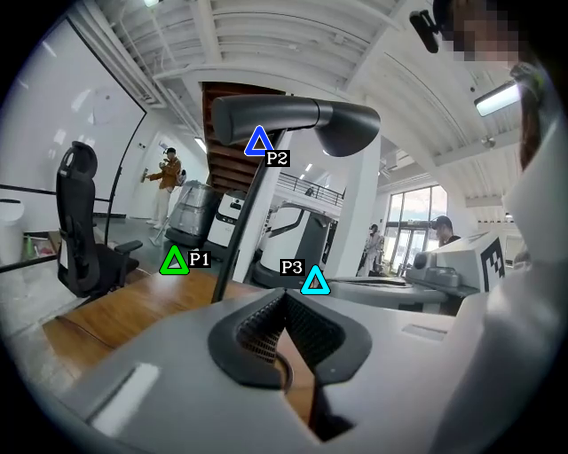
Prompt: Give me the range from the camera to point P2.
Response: 2.11 m.

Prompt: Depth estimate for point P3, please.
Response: 1.51 m.

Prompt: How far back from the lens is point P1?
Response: 1.37 m.

